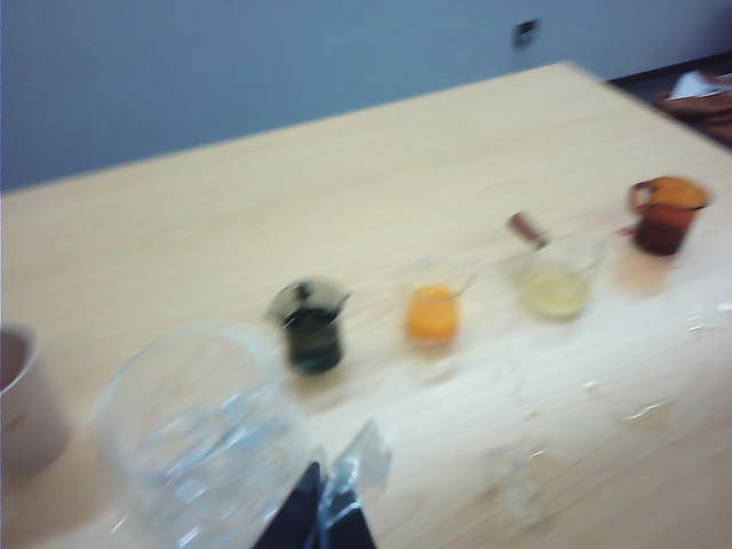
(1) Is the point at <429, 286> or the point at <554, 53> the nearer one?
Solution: The point at <429, 286>
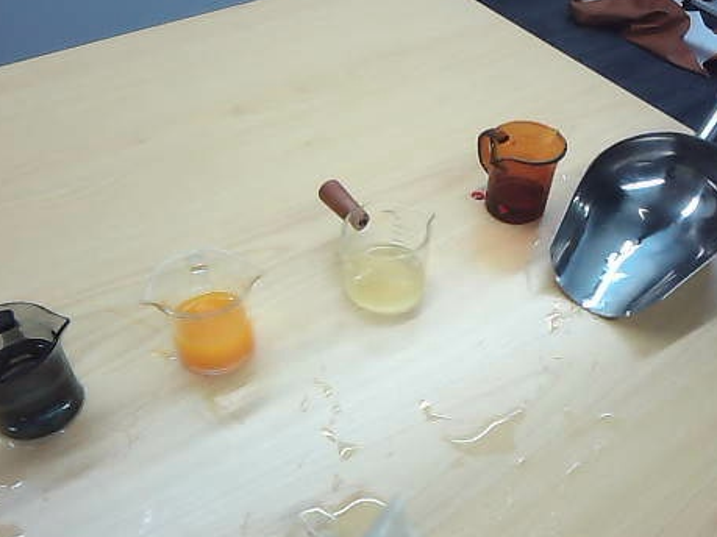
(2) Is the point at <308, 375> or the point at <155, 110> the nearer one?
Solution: The point at <308, 375>
